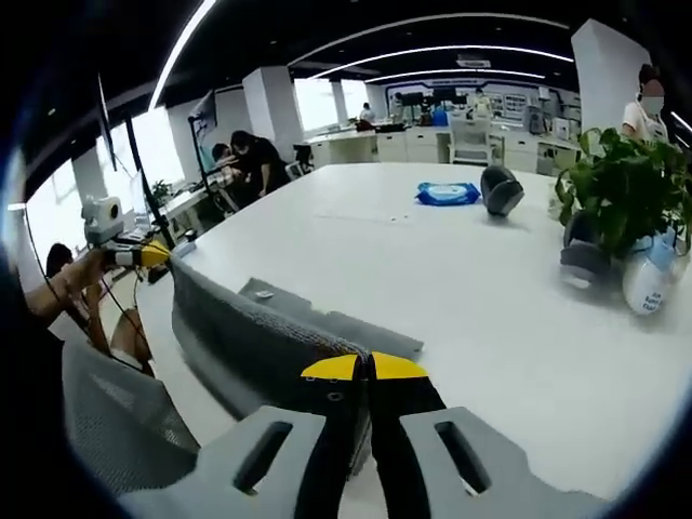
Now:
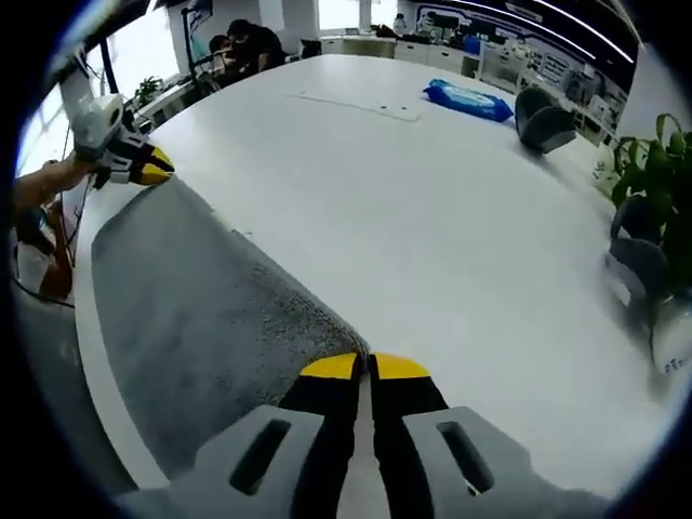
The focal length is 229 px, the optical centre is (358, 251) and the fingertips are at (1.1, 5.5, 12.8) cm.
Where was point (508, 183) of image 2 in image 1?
[482, 249]
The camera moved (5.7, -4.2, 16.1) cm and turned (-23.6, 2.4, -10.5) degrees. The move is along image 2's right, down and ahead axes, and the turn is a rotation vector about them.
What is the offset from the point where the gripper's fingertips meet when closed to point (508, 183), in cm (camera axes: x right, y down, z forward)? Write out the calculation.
Same point in image 1: (482, 249)
Lens distortion: too large to triangulate
Estimated depth ≈ 21.7 cm
Right of the camera ≈ 17.6 cm
Down from the camera ≈ -8.0 cm
Offset = (right, down, depth) - fingertips = (17.6, -8.0, 21.7) - (1.1, 5.5, 12.8) = (16.5, -13.5, 8.9) cm
Would the fingertips close on that exact spot? no
